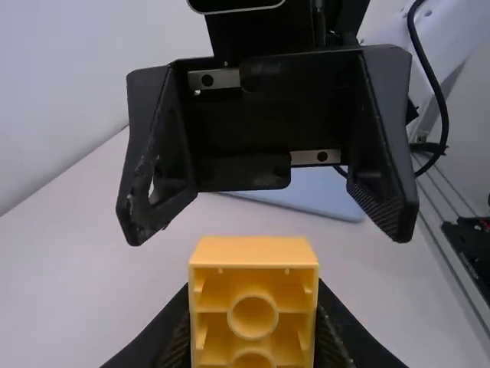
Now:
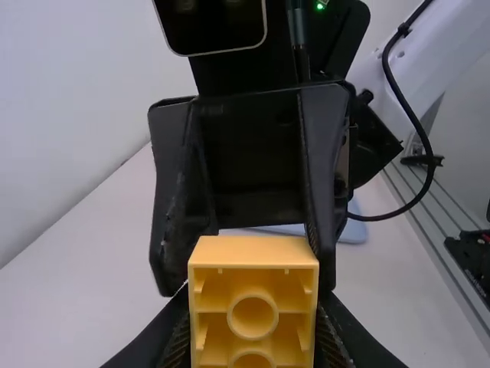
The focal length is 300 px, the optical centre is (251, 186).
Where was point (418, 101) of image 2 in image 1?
[439, 65]
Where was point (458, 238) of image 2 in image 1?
[455, 222]
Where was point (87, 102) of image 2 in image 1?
[91, 59]
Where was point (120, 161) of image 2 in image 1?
[122, 125]
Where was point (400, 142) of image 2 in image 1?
[414, 107]
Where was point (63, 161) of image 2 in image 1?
[64, 118]
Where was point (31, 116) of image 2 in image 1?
[32, 66]
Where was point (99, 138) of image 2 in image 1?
[101, 99]
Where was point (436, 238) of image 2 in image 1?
[433, 222]
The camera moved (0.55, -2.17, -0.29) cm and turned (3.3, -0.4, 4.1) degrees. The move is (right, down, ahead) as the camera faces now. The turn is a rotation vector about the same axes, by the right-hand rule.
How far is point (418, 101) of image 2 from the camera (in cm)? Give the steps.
Same point in image 1: (439, 65)
Lens distortion: small
Corrected for the turn = (439, 65) rotated by (-3.3, 0.4, -4.1) degrees = (429, 71)
Shift in y = 71 − 101 = -30 px
Pixels from centre = 71 − 186 = -115 px
Depth = (focal length × move down − pixels from centre × move ahead) ÷ shift = (300 × (-2.17) − (-115) × (-0.29)) ÷ (-30) = (-651 − 33.35) ÷ (-30) = -684.35 ÷ (-30) = 22.8 cm
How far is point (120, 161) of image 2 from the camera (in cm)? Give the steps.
Same point in image 1: (122, 125)
Lens distortion: small
Corrected for the turn = (122, 125) rotated by (-3.3, 0.4, -4.1) degrees = (122, 152)
Shift in y = 152 − 161 = -9 px, too small to triangulate
Estimated depth ≈ 75.2 cm
